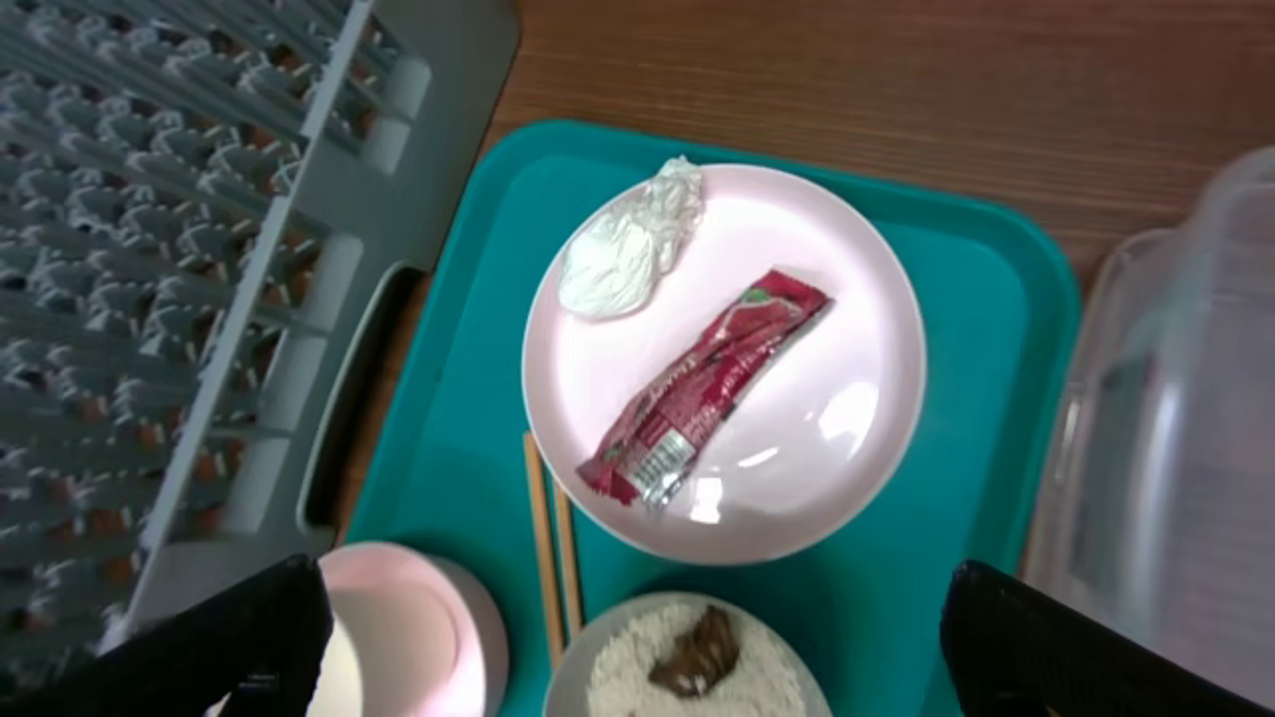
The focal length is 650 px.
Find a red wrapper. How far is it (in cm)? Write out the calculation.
Pixel: (702, 391)
Opposite edges: (612, 497), (790, 277)
Apparent size = sqrt((790 - 612)**2 + (497 - 277)**2) = 283 px
Physical size ~ 13.1 cm
Depth = focal length * physical size / apparent size = 650 * 13.1 / 283 = 30.1 cm
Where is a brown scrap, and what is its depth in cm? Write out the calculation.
Pixel: (694, 648)
Opposite edges: (677, 637), (721, 680)
Apparent size = sqrt((721 - 677)**2 + (680 - 637)**2) = 62 px
Physical size ~ 2.5 cm
Depth = focal length * physical size / apparent size = 650 * 2.5 / 62 = 26.2 cm
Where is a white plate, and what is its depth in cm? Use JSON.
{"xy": [837, 429], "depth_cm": 28.7}
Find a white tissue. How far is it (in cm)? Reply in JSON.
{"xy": [630, 247], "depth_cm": 30.0}
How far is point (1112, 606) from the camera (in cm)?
18.8
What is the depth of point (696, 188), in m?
0.307
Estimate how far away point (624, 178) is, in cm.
34.8
